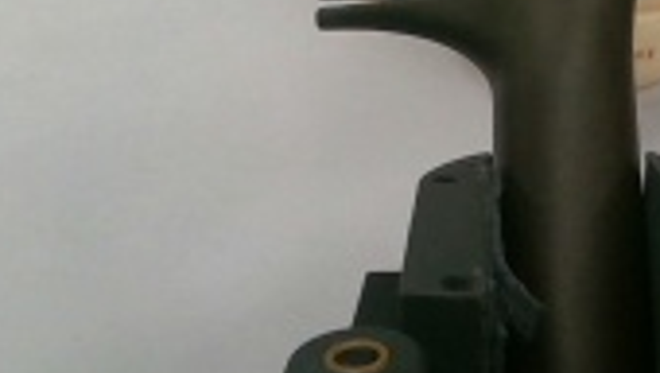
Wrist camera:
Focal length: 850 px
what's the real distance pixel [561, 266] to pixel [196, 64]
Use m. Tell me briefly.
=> Somewhere around 0.216 m.
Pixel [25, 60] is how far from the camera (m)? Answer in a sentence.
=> It's about 0.289 m away.
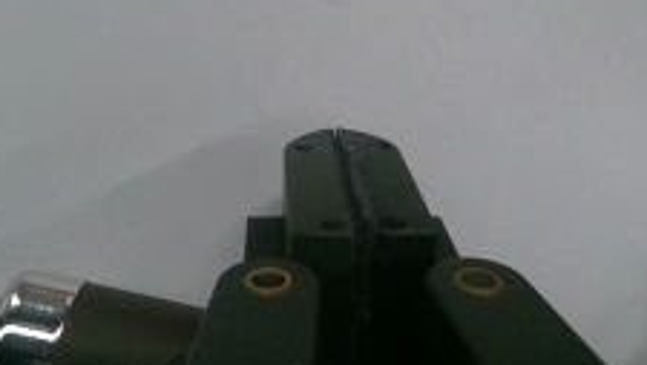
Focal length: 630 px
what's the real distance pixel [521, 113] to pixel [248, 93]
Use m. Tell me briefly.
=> Somewhere around 0.055 m.
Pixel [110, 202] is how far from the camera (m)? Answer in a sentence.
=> It's about 0.109 m away.
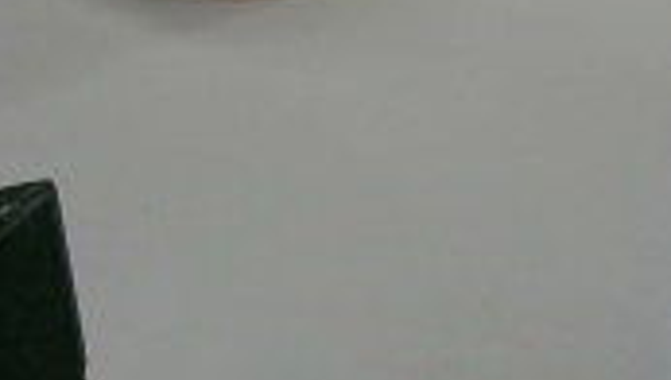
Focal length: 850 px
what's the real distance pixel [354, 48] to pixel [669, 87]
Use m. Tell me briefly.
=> Somewhere around 0.110 m.
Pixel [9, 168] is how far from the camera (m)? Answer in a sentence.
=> It's about 0.251 m away.
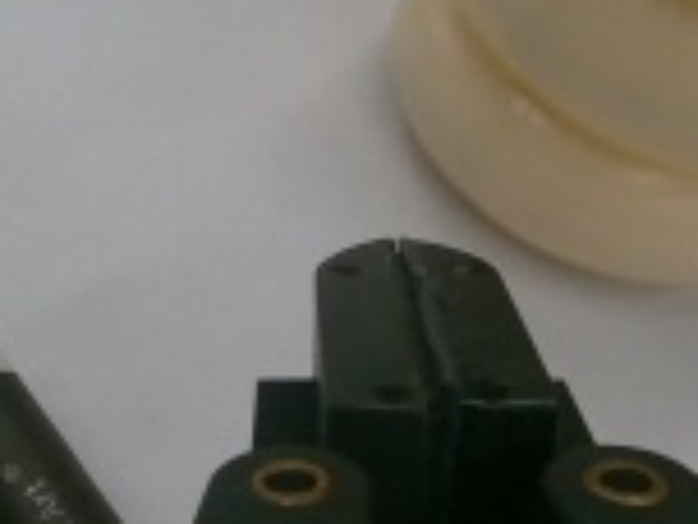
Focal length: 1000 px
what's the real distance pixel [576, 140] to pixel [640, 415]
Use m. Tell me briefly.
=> Somewhere around 0.054 m.
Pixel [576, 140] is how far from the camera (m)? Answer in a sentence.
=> It's about 0.184 m away.
